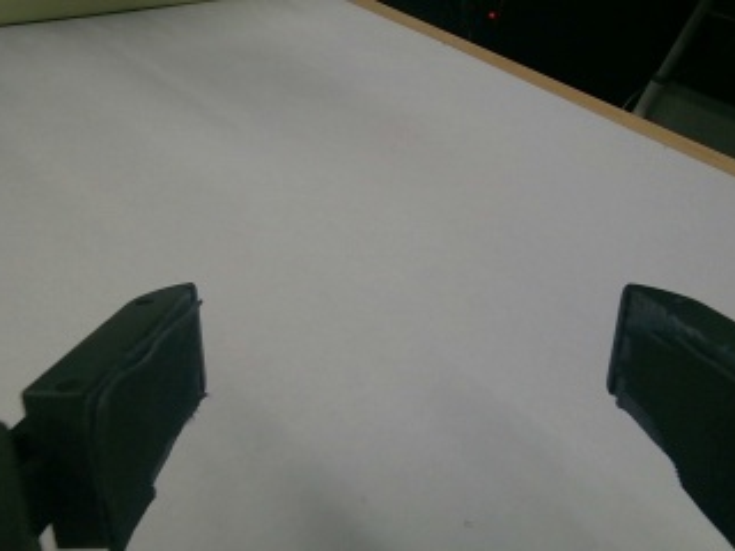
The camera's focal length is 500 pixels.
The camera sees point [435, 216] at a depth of 9.7 in.
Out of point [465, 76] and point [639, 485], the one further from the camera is point [465, 76].
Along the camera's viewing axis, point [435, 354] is 7.2 in out.
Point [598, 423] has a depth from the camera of 6.8 in.
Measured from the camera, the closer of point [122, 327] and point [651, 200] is point [122, 327].
